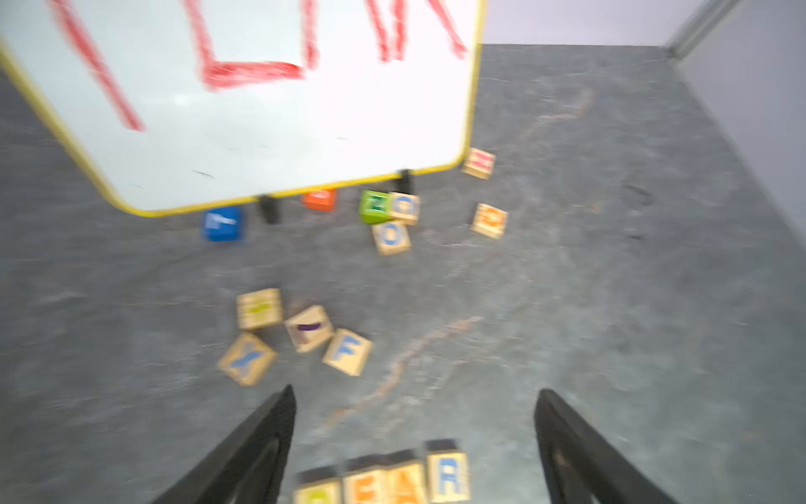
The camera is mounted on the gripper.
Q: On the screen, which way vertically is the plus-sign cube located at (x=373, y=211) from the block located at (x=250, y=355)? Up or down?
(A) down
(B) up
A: B
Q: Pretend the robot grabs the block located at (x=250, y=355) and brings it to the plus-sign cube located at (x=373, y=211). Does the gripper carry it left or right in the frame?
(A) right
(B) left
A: A
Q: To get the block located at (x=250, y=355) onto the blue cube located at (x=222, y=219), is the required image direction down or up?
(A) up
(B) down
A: A
